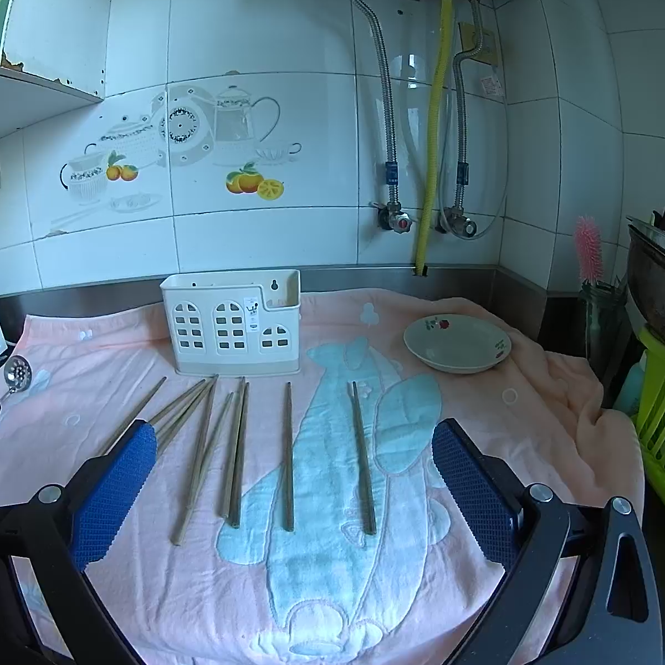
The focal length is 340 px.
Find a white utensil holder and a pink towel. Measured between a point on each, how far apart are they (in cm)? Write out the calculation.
White utensil holder: at (232, 321), depth ≈ 46.2 cm
Pink towel: at (216, 601), depth ≈ 20.0 cm
Difference in the image plane ≈ 22.5 cm
Depth difference = 46.2 − 20.0 = 26.2 cm
Straight-line distance = √(difference in the image plane² + depth difference²) = √(22.5² + 26.2²) = 34.5 cm
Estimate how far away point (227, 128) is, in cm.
50.1
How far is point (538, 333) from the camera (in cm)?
48.9
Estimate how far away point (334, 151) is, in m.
0.530
